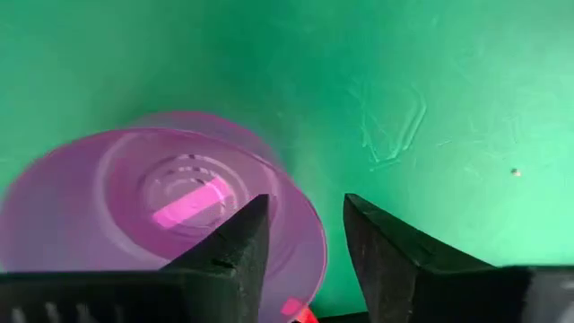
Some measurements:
Operator check: the purple bowl located at (161,202) left or right of TCP?
=> left
How much does the wrist need to advance for the fingertips to be even with the purple bowl located at (161,202) (cm)? Roughly is fine. Digits only.
=> 2
